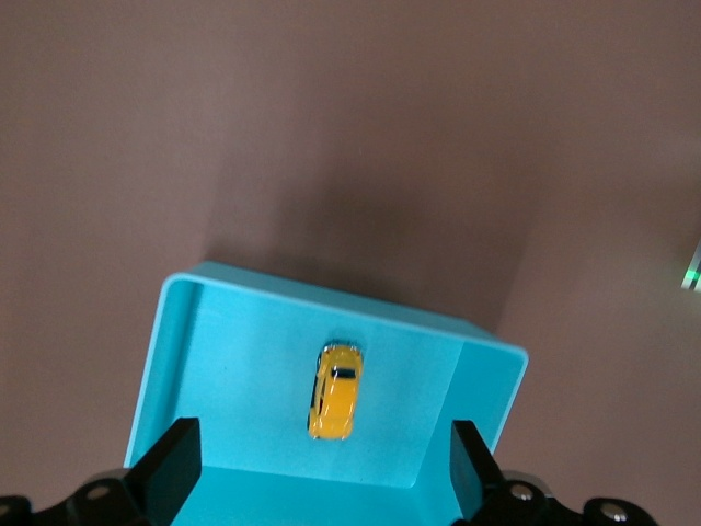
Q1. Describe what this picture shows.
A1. A yellow toy car sits inside a light blue bin on a plain brownish surface, with two black gripper fingers reaching in from the bottom of the view.

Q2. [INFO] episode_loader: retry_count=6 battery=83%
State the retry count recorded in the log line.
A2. The retry count is 6.

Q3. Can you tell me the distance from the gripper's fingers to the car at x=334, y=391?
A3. roughly 10.6 inches

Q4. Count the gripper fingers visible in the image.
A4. There are two gripper fingers.

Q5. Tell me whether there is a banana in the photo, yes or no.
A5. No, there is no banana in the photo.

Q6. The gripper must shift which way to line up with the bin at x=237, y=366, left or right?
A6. Pretty sure it's left.

